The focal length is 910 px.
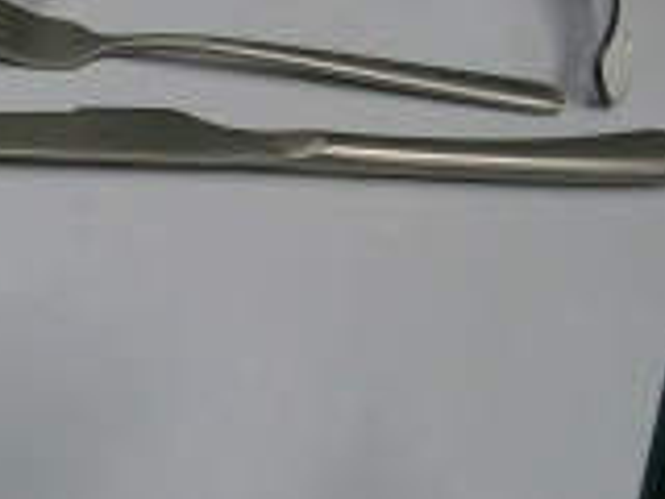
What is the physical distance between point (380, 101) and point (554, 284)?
71 millimetres

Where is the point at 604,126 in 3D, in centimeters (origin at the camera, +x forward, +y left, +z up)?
(28.5, -7.4, 3.4)

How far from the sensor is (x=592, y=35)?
0.322 meters

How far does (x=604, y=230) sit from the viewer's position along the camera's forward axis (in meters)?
0.250

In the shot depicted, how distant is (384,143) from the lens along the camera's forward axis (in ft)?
0.784

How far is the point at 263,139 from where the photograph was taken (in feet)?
0.751

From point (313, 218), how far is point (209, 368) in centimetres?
5.5

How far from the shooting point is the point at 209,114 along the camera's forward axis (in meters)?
0.238

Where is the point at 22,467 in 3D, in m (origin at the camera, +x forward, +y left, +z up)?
(0.151, 0.054, -0.039)

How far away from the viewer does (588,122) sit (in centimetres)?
28.4

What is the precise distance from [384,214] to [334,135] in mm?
24

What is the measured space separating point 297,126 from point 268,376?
0.276 feet

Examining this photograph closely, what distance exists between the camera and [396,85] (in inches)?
10.51

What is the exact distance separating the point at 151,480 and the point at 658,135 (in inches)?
7.10

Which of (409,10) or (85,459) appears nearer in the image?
(85,459)

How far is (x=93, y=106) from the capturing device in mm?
228

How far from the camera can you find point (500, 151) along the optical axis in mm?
250

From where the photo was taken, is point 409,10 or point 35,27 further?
point 409,10

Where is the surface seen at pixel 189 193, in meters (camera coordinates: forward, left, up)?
(0.214, 0.034, 0.013)

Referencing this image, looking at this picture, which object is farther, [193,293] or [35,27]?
[35,27]

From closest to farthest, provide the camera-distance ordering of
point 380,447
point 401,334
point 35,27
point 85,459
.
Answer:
1. point 85,459
2. point 380,447
3. point 401,334
4. point 35,27

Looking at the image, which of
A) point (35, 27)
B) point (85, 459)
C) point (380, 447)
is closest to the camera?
point (85, 459)

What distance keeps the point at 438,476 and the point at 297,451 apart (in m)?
0.028
